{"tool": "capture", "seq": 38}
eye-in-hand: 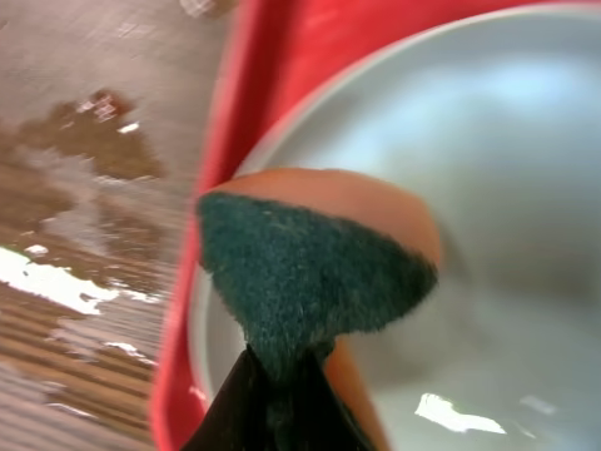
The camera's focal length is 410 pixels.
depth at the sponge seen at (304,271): 3 inches.
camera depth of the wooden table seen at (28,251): 6 inches.
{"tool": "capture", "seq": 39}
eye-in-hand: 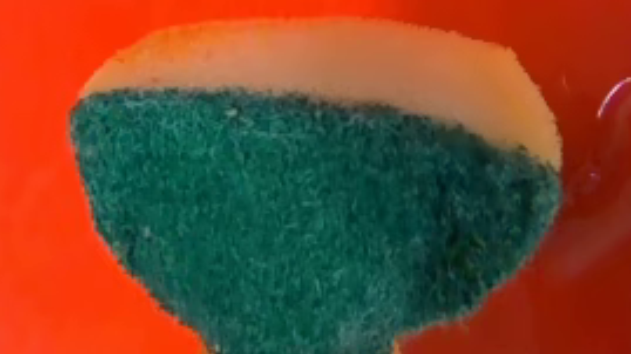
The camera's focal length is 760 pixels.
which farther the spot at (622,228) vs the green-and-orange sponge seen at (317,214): The spot at (622,228).
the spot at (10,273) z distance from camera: 7 inches.
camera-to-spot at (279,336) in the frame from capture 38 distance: 3 inches.
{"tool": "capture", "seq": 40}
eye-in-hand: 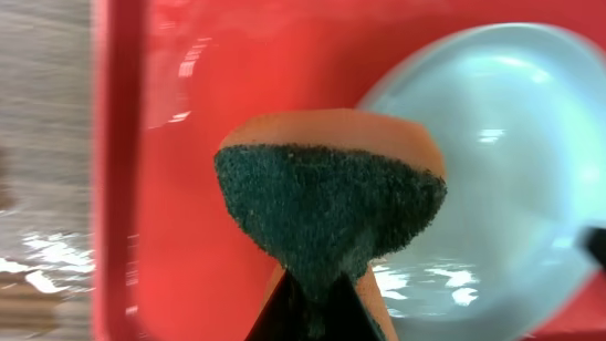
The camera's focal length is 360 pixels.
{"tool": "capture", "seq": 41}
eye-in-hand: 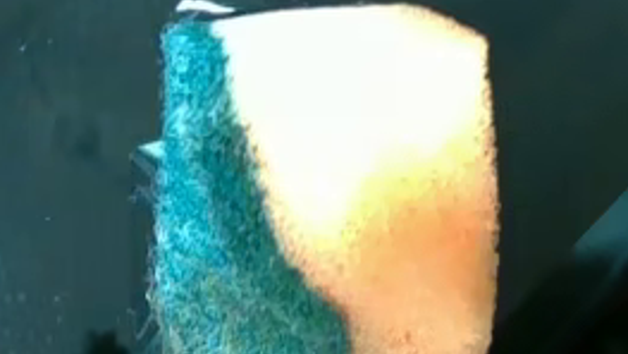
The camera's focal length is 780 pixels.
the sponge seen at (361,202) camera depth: 3 inches.
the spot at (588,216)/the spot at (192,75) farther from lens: The spot at (588,216).
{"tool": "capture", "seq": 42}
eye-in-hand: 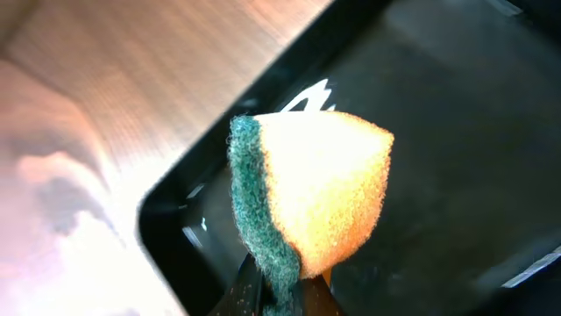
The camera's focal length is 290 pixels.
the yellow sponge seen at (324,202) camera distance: 3 inches.
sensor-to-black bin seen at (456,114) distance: 7 inches.
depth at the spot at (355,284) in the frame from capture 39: 3 inches.
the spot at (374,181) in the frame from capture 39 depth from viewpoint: 3 inches.
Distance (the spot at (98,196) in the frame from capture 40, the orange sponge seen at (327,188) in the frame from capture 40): 4 inches.
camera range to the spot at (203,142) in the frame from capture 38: 5 inches.
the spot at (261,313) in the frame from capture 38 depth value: 3 inches.
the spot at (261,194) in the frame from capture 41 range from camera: 3 inches.
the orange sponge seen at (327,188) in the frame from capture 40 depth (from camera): 3 inches.
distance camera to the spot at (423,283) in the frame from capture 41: 3 inches.
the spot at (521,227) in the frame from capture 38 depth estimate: 5 inches.
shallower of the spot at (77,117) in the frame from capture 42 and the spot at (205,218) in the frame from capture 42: The spot at (205,218) in the frame from capture 42.
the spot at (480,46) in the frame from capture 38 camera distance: 4 inches.
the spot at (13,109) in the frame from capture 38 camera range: 5 inches.
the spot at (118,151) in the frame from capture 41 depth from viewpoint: 5 inches.
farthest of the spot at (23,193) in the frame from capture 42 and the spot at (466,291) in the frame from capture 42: The spot at (23,193) in the frame from capture 42.
